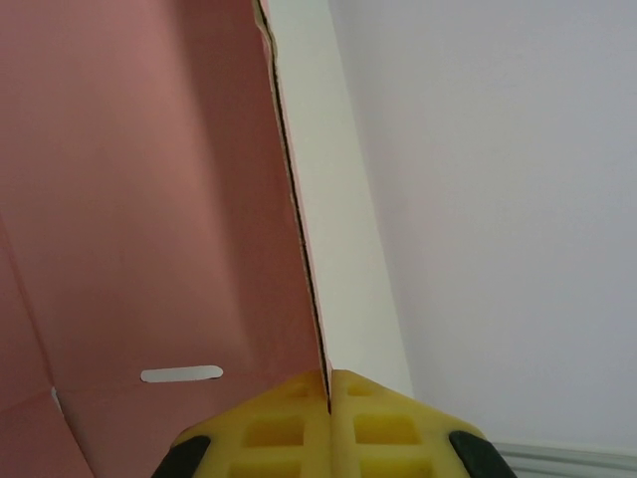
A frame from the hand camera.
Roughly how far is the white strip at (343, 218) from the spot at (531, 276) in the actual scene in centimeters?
26.1 cm
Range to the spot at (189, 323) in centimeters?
16.4 cm
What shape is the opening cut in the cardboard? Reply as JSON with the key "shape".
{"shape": "elongated slot with rounded ends"}
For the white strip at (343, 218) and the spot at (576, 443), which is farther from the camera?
The spot at (576, 443)
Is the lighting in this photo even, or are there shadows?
Soft light with some shadows
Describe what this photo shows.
A yellow gripper with dark pads at its sides reaches in from the bottom of the view, with its fingers meeting at the edge of a pinkish-red cardboard panel. The cardboard fills the left side and has a slot cut through it. On the right are plain, pale surfaces, with some light horizontal lines in the lower corner.
